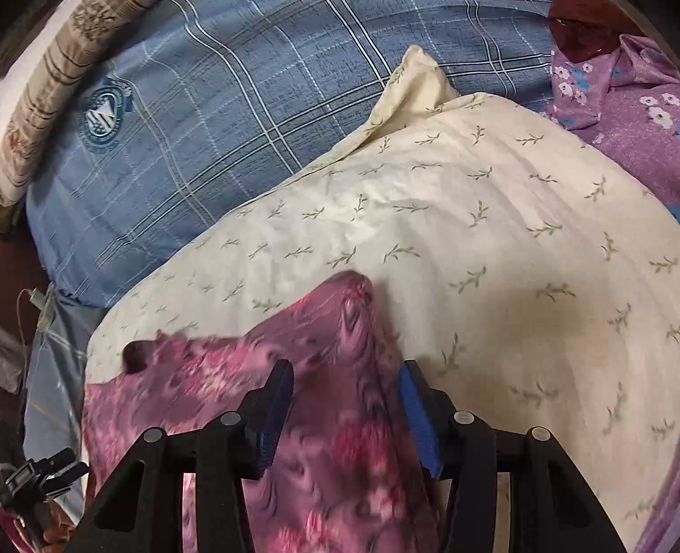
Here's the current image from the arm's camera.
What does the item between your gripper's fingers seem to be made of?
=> It seems to be made of soft, thin fabric.
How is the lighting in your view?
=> Fairly dim and uneven, with soft shadows
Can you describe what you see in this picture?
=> Your open black gripper is over a purple and pink floral cloth lying on cream fabric with a leafy sprig pattern, with a blue plaid fabric item behind it, a purple flowered cloth at the upper right, and part of another gripper at the lower left.
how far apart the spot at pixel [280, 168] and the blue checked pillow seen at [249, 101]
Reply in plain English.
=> ~10.8 centimeters
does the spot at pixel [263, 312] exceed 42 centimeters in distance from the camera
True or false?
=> False
